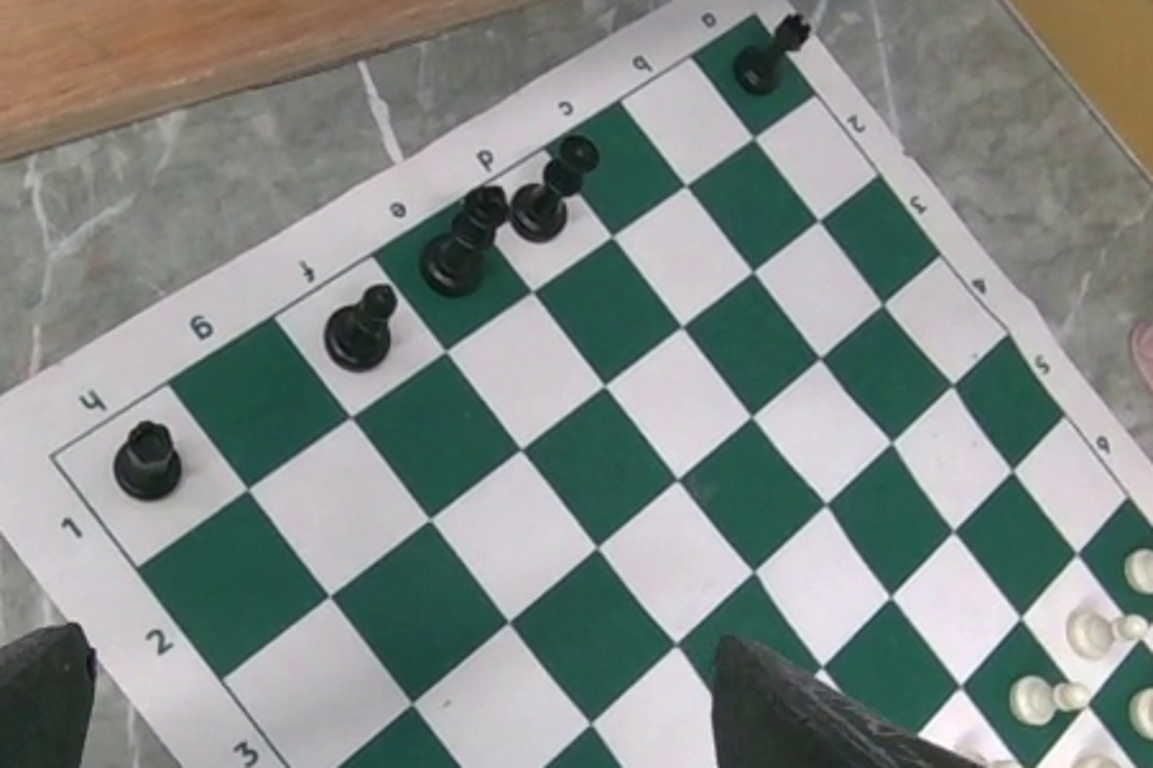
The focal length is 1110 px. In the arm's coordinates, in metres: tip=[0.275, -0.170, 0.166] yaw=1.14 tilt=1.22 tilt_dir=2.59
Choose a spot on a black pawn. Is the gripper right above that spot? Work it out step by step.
Black pawn: pixel (539, 202)
Going straight down, the gripper lands at: (245, 764)
Offset right in the picture ≈ 0.077 m
Offset up in the picture ≈ 0.173 m
Picture right, in the arm's axes = (cos(yaw), sin(yaw)) = (cos(1.14), sin(1.14)) = (0.418, 0.909)
Picture up, in the arm's axes = (-sin(yaw), cos(yaw)) = (-0.909, 0.418)
Move = offset right × picture right + offset up × picture up = 0.077 × (0.418, 0.909) + 0.173 × (-0.909, 0.418) = (-0.125, 0.142) m
Goal = tip + move = (0.275, -0.170) + (-0.125, 0.142) = (0.150, -0.028) m
Length of the move = √((-0.125)² + 0.142²) = 0.189 m
Lined up (within 0.02 m)? 0.189 ≥ 0.02, so no
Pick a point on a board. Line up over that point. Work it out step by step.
Board: pixel (743, 427)
Going straight down, the gripper lands at: (245, 764)
Offset right in the picture ≈ 0.152 m
Offset up in the picture ≈ 0.113 m
Picture right, in the arm's axes = (cos(yaw), sin(yaw)) = (cos(1.14), sin(1.14)) = (0.418, 0.909)
Picture up, in the arm's axes = (-sin(yaw), cos(yaw)) = (-0.909, 0.418)
Move = offset right × picture right + offset up × picture up = 0.152 × (0.418, 0.909) + 0.113 × (-0.909, 0.418) = (-0.039, 0.185) m
Goal = tip + move = (0.275, -0.170) + (-0.039, 0.185) = (0.236, 0.015) m
Length of the move = √((-0.039)² + 0.185²) = 0.189 m
Lined up already (within 0.02 m)? 0.189 ≥ 0.02, so no
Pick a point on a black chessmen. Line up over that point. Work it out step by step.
Black chessmen: pixel (457, 253)
Going straight down, the gripper lands at: (245, 764)
Offset right in the picture ≈ 0.050 m
Offset up in the picture ≈ 0.148 m
Picture right, in the arm's axes = (cos(yaw), sin(yaw)) = (cos(1.14), sin(1.14)) = (0.418, 0.909)
Picture up, in the arm's axes = (-sin(yaw), cos(yaw)) = (-0.909, 0.418)
Move = offset right × picture right + offset up × picture up = 0.050 × (0.418, 0.909) + 0.148 × (-0.909, 0.418) = (-0.114, 0.107) m
Goal = tip + move = (0.275, -0.170) + (-0.114, 0.107) = (0.161, -0.063) m
Length of the move = √((-0.114)² + 0.107²) = 0.156 m
Lined up already (within 0.02 m)? 0.156 ≥ 0.02, so no
